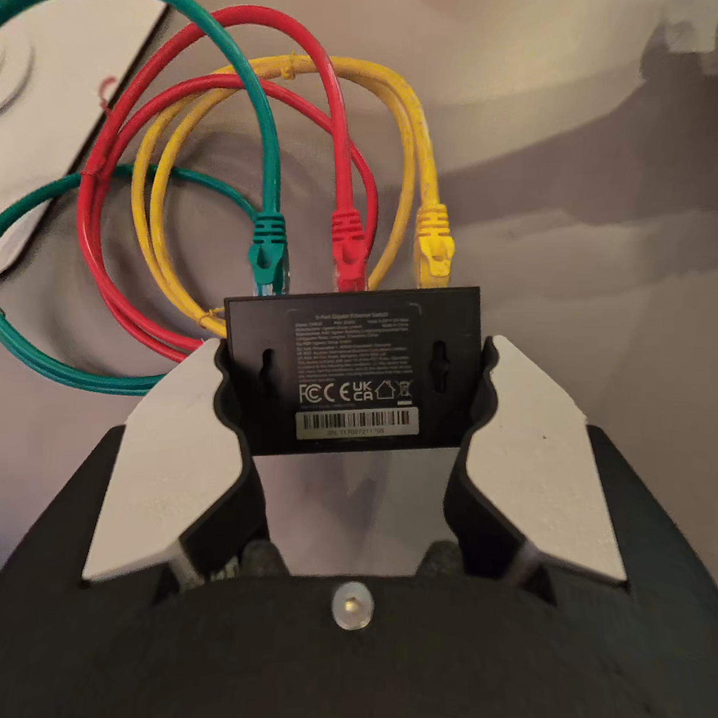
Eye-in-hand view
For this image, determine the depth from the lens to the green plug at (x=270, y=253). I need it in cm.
Around 12.1 centimeters

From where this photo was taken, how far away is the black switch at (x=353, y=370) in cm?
Around 11.4 centimeters

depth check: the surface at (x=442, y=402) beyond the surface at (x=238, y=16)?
No

